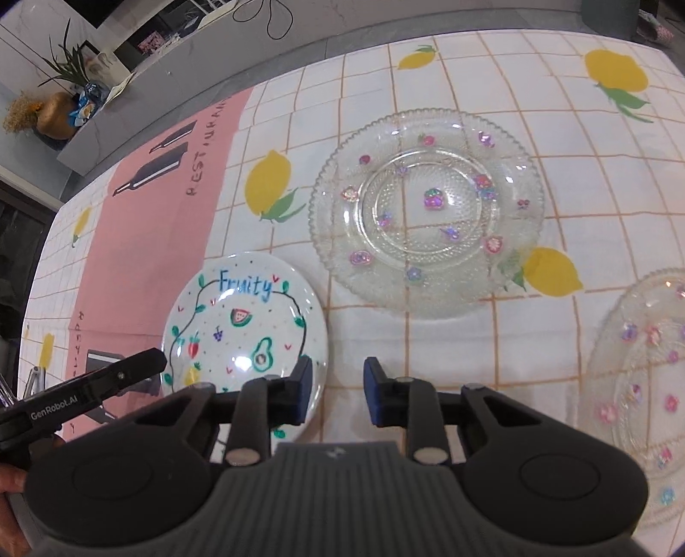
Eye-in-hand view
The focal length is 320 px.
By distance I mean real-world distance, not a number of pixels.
1. How much distance lies between the point at x=383, y=75 and the point at x=153, y=332, point to point?
326 mm
2. Please identify which of the point at x=309, y=244 and the point at x=287, y=393 is nearest the camera.
the point at x=287, y=393
3. Compared to the point at x=310, y=345, how much farther from the lens is the white lemon-print tablecloth seen at x=428, y=69?
43 mm
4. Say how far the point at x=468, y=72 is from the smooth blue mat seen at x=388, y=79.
I can't find the smooth blue mat in this picture.
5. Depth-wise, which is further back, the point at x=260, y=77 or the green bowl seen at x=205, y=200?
I can't tell, because I don't see any green bowl.
